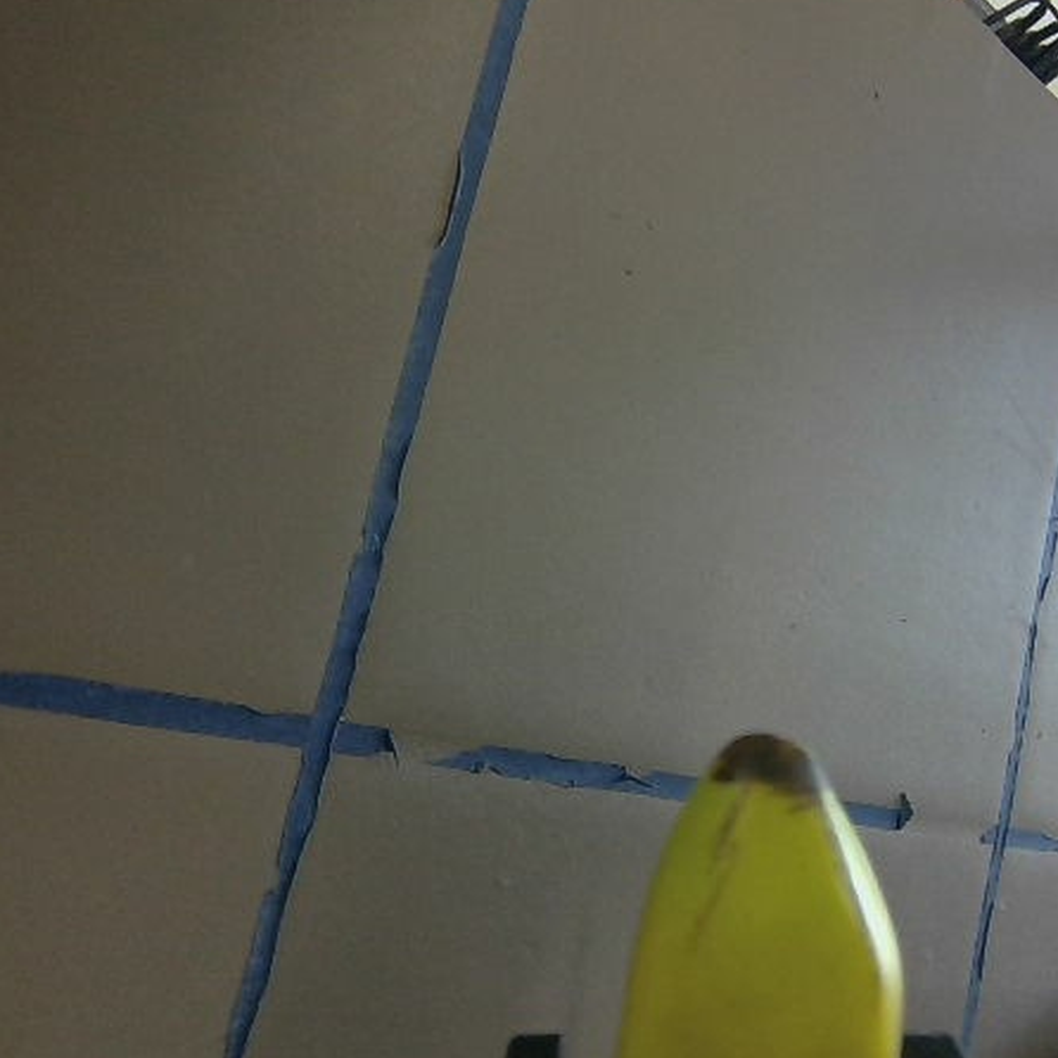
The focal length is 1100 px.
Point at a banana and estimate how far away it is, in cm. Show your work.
Location: (767, 959)
Edge pixels: (648, 900), (881, 900)
Apparent size = 881 - 648 = 233 px
Actual size ≈ 5.0 cm
Depth = focal length * actual size / apparent size = 1100 * 5.0 / 233 = 23.6 cm
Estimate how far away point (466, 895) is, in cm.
37.6
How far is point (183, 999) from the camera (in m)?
0.316
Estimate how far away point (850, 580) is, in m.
0.505
